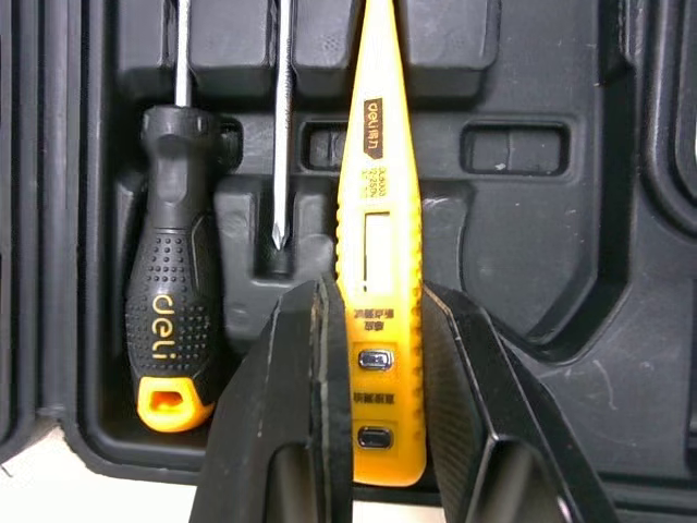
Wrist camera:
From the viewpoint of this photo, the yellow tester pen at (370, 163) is 3.7 in away.
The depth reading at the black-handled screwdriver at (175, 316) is 4.0 in.
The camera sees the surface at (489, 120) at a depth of 4.3 in.
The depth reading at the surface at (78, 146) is 4.1 in.
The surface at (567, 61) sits 4.1 in from the camera.
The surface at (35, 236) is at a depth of 4.2 in.
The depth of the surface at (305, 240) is 4.3 in.
